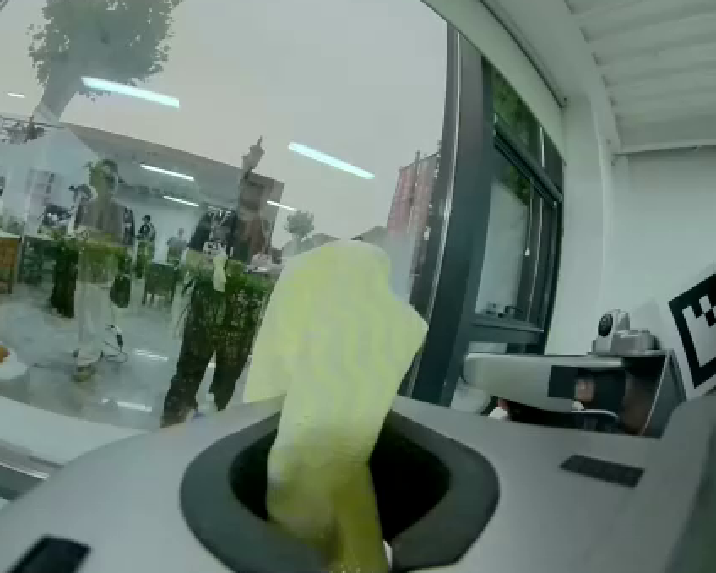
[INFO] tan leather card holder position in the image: can't see any tan leather card holder
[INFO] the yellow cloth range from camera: 9.4 centimeters
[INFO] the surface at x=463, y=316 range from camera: 79.5 centimeters
